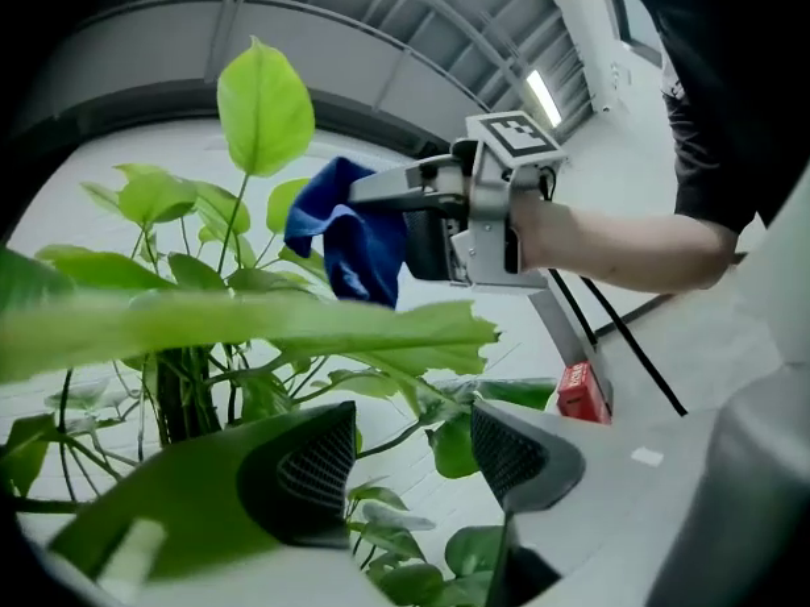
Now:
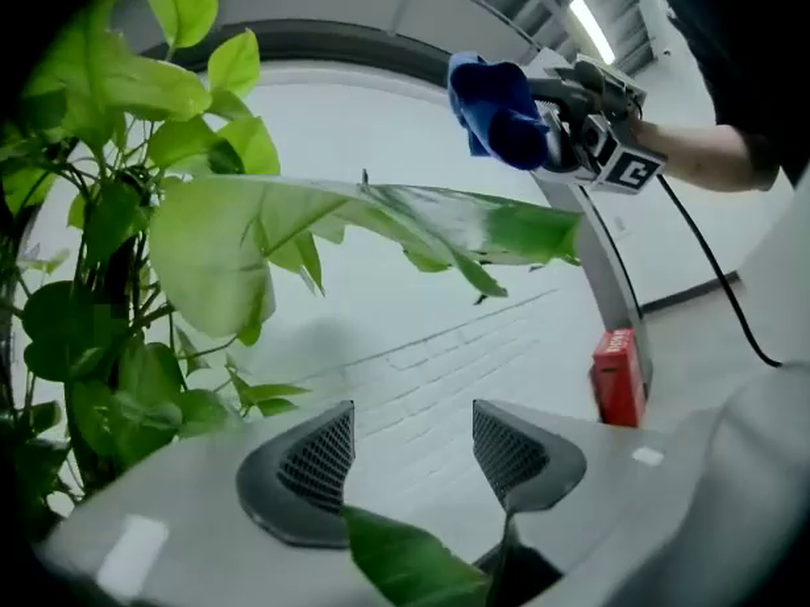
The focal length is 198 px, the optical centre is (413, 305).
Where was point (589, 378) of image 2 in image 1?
[558, 410]
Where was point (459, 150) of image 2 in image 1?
hidden
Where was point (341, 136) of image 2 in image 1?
hidden
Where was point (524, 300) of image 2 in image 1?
[499, 359]
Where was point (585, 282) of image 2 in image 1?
[543, 328]
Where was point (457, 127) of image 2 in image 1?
hidden
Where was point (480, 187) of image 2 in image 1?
hidden
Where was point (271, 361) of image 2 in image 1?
hidden
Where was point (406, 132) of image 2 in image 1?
hidden
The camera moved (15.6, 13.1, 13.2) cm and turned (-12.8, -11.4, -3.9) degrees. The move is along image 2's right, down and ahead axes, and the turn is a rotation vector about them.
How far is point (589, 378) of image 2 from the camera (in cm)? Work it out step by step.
Same point in image 1: (558, 410)
Lens distortion: too large to triangulate
Depth ~ 88.3 cm
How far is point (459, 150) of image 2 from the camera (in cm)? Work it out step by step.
Same point in image 1: hidden, so can't triangulate
Depth ~ 99.4 cm
